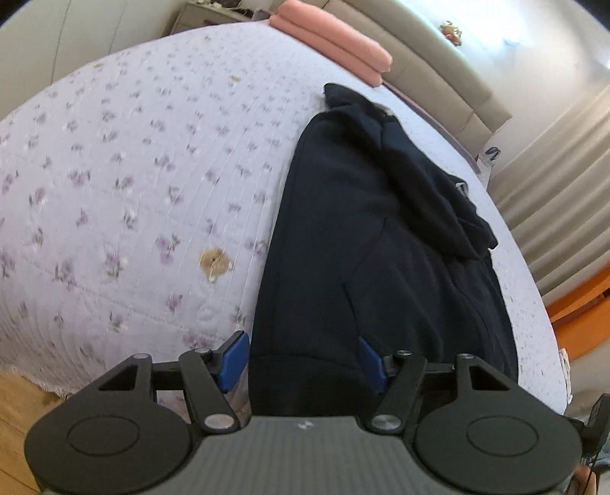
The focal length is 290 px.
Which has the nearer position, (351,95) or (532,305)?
(351,95)

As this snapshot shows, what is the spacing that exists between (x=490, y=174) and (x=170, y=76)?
9.451 ft

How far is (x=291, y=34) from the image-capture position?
37.43 inches

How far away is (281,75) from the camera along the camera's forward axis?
0.500 meters

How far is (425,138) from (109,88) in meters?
1.234

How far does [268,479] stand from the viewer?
0.044 metres

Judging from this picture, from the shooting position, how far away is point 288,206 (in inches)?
10.67

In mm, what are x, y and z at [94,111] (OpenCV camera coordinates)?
(-216, -161, 194)

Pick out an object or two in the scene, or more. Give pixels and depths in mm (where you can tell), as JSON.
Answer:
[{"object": "brown stain", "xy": [215, 261], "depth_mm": 198}, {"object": "beige headboard", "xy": [439, 72], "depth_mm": 1507}, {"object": "flowered bedspread", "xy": [126, 183], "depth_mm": 184}, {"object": "dark navy garment", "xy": [366, 236]}]

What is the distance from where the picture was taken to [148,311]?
15.1 cm

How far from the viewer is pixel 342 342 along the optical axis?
21.4 cm

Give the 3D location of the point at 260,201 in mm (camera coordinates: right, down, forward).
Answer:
(-44, -64, 261)

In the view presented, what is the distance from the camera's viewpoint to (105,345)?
123 mm

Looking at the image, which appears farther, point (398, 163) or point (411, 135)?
point (411, 135)

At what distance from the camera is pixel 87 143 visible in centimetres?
17.6

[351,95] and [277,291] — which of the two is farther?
[351,95]

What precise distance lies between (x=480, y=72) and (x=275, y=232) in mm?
2491

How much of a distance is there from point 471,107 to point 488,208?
108.3 cm
